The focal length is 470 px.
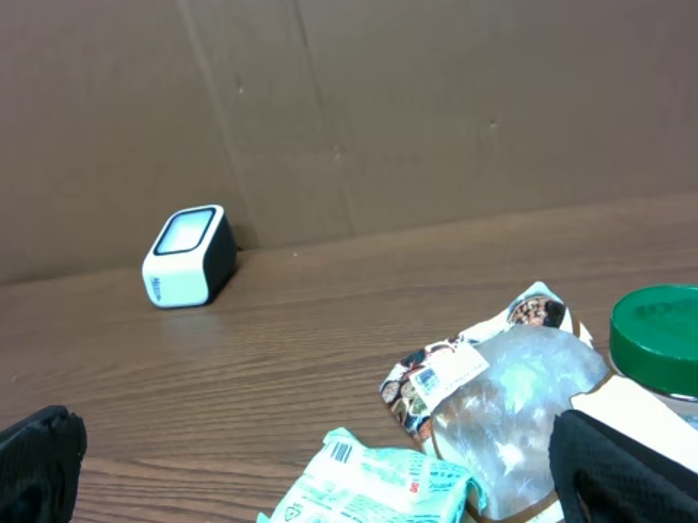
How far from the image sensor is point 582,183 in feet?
1.852

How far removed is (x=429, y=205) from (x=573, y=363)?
35.7 cm

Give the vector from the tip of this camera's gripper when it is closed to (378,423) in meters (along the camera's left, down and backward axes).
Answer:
(-0.026, 0.082, -0.244)

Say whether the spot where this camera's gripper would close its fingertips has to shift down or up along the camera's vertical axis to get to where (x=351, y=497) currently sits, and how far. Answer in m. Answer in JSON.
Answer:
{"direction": "down", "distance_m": 0.099}

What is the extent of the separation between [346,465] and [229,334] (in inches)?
9.83

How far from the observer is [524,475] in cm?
25.4

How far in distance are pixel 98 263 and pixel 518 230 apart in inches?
26.06

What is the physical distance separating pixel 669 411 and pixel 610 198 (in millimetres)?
397

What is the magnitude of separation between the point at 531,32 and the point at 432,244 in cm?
24.9

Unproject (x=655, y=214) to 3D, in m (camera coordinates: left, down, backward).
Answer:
(-0.324, -0.050, -0.513)

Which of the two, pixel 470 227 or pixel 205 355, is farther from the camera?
pixel 470 227

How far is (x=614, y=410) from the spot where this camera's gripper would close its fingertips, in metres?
0.201

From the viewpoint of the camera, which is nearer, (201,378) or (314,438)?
(314,438)

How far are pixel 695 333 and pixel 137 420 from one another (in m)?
0.403

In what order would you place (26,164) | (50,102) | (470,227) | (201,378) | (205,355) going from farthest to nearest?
1. (26,164)
2. (50,102)
3. (470,227)
4. (205,355)
5. (201,378)

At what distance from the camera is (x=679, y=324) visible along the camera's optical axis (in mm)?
243

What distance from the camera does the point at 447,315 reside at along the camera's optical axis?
437 mm

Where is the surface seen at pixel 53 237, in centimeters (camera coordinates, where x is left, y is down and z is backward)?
(50.3, -4.1, -77.4)

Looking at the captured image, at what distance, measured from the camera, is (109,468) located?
35.7cm

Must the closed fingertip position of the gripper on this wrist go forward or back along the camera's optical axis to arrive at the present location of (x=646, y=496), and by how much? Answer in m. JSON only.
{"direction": "back", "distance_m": 0.022}

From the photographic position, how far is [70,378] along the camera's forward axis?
0.489m

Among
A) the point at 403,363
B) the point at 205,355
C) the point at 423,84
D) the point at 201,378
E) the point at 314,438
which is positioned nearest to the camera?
the point at 314,438

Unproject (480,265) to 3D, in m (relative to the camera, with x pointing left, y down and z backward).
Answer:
(-0.138, 0.004, -0.504)

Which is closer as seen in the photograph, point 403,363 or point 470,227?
point 403,363

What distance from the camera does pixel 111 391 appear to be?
44.9 cm

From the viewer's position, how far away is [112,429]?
1.309ft

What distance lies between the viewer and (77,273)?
79.7 cm
